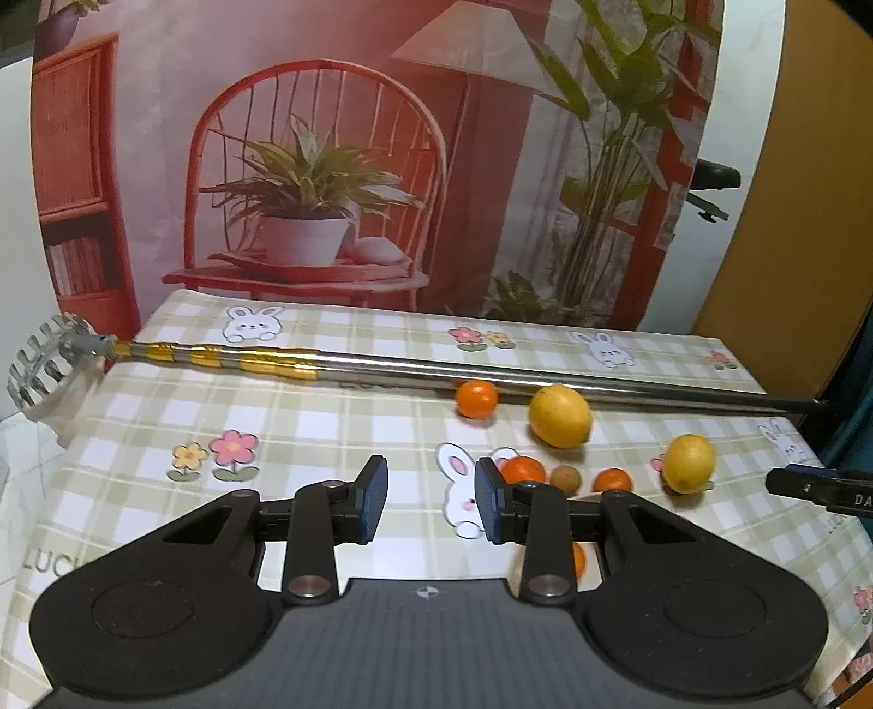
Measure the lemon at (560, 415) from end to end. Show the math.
Physical size ≈ 5.4 cm
Endpoints: (558, 449), (562, 385)
Size in the image = √((562 − 558)² + (449 − 385)²) = 64 px
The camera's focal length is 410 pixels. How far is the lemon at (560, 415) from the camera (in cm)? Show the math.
Depth = focal length × physical size / size in the image = 410 × 5.4 / 64 = 34.6 cm
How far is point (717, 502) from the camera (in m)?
0.305
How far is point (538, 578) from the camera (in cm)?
6.2
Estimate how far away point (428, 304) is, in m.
0.679
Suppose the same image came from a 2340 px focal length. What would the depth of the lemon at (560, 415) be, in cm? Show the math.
Depth = focal length × physical size / size in the image = 2340 × 5.4 / 64 = 197.4 cm
